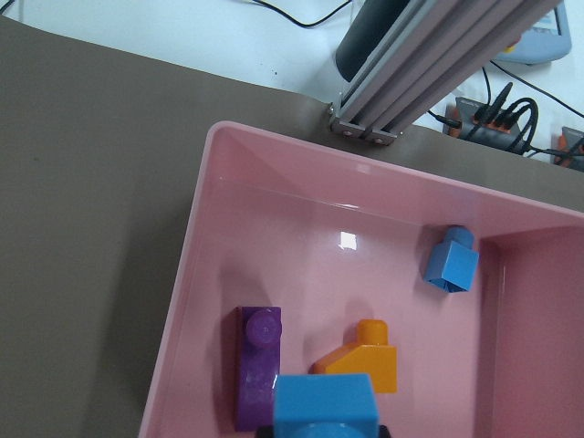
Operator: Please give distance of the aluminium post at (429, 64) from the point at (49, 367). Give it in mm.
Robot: 361 mm
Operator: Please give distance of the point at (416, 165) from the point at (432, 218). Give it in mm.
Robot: 63 mm
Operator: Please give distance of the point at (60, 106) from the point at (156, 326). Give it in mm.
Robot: 206 mm
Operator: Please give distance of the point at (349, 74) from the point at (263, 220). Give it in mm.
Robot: 269 mm
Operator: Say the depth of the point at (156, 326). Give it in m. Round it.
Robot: 0.35 m
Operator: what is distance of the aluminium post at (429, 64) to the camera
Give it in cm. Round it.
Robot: 30 cm
